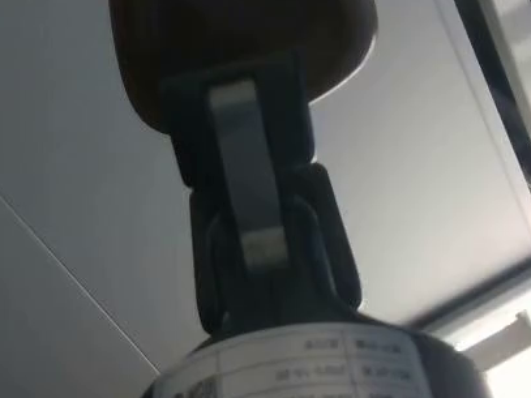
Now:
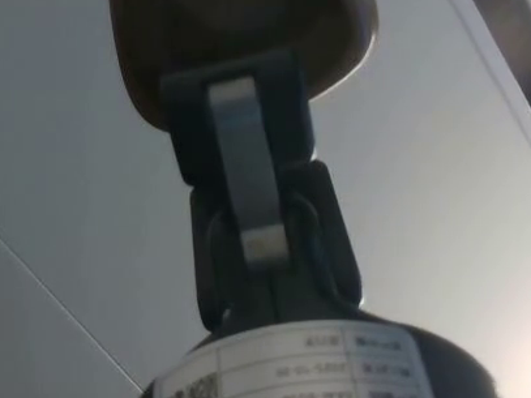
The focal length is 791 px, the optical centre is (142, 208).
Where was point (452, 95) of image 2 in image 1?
out of view
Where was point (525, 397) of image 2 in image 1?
[427, 283]
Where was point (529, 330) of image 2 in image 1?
[436, 222]
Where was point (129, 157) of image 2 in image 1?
[72, 43]
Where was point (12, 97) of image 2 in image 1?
out of view
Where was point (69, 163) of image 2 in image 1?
[10, 47]
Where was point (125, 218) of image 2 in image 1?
[66, 106]
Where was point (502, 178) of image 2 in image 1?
[427, 76]
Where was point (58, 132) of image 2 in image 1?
out of view
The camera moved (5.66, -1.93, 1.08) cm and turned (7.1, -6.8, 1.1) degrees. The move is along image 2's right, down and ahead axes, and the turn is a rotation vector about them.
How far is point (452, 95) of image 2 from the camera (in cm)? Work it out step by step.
Match in image 1: out of view, so can't triangulate
Estimated depth ≈ 124.4 cm
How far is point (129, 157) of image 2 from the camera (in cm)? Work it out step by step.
Match in image 1: (72, 43)
Lens distortion: small
Corrected for the turn = (72, 43) rotated by (-7.1, 6.8, -1.1) degrees = (164, 144)
Disparity in x = 164 − 129 = 35 px
Pixels from centre = 164 − 142 = 22 px
Depth = (focal length × move right − pixels from centre × move ahead) / disparity = (791 × 5.66 − 22 × 1.08) / 35 = (4477.06 − 23.76) / 35 = 4453.3 / 35 = 127.2 cm
